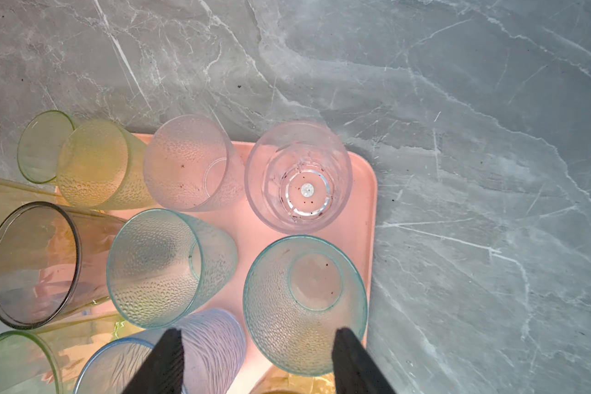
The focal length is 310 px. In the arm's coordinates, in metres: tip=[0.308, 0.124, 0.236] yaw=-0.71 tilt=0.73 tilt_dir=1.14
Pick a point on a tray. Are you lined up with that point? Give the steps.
Tray: at (348, 233)
Going straight down, the gripper lands at: (306, 296)
Error right in the image ≈ 0.031 m
Error up in the image ≈ 0.042 m
Image right, in the arm's axes = (cos(yaw), sin(yaw)) = (cos(-0.71), sin(-0.71)) = (0.758, -0.652)
Image up, in the arm's axes = (-sin(yaw), cos(yaw)) = (0.652, 0.758)
Move = error right × image right + error up × image up = 0.031 × (0.758, -0.652) + 0.042 × (0.652, 0.758) = (0.051, 0.012) m
Goal = tip + move = (0.308, 0.124) + (0.051, 0.012) = (0.359, 0.136) m
Length of the move = √(0.051² + 0.012²) = 0.052 m
Lined up (within 0.02 m)? 0.052 ≥ 0.02, so no
